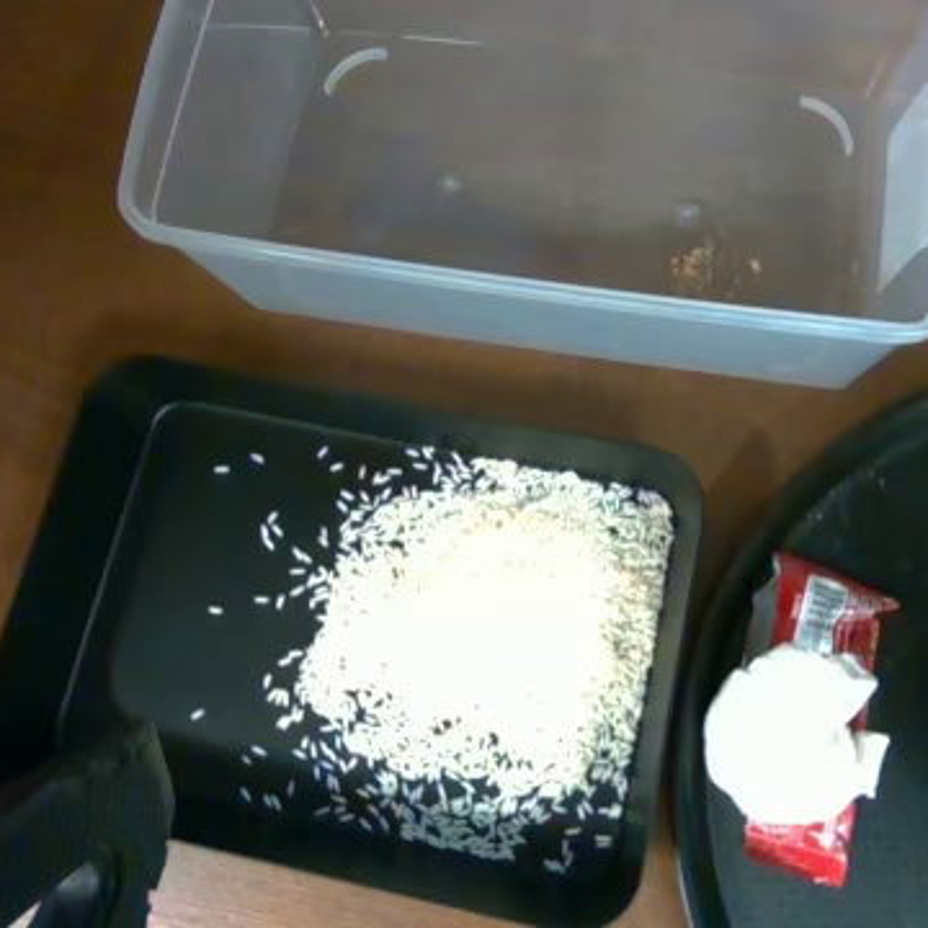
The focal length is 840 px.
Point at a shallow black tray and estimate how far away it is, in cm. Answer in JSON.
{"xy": [65, 619], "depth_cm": 36.2}
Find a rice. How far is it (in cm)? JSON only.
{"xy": [478, 619], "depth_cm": 36.9}
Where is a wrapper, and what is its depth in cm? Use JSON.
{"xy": [828, 614], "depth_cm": 32.8}
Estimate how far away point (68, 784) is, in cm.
7.7
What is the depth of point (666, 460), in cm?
34.8
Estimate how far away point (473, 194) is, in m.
0.419
